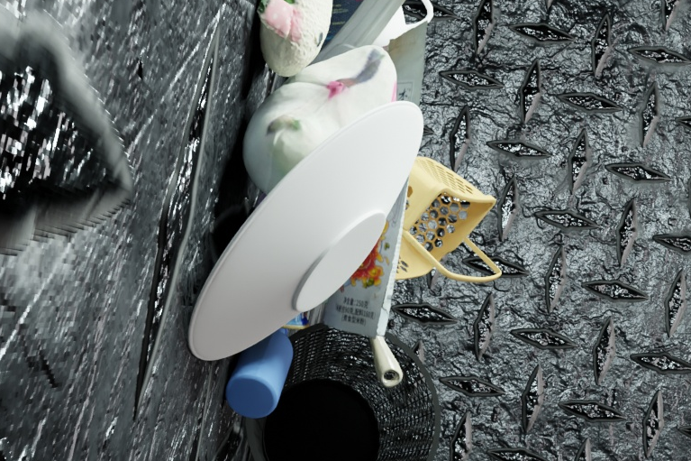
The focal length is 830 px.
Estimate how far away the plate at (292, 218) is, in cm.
57.5
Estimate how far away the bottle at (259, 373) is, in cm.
78.7
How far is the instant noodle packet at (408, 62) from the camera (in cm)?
75.1
